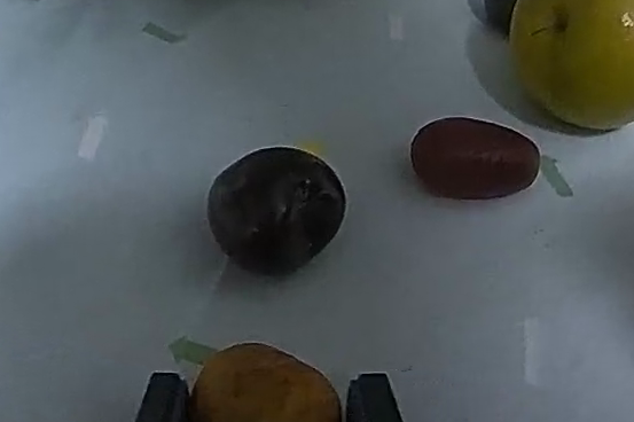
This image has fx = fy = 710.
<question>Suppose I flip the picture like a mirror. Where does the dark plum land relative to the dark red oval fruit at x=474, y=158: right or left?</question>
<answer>right</answer>
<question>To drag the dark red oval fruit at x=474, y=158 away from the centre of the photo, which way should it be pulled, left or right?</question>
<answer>right</answer>
